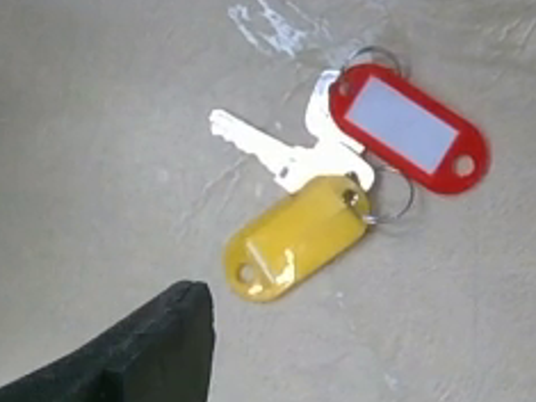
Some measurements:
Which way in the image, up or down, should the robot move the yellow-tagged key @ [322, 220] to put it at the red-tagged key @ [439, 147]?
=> up
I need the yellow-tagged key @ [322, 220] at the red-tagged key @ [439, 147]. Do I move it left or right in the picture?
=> right
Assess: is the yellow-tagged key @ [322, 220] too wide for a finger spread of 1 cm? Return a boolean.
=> True
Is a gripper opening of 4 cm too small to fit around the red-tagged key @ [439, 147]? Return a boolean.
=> False
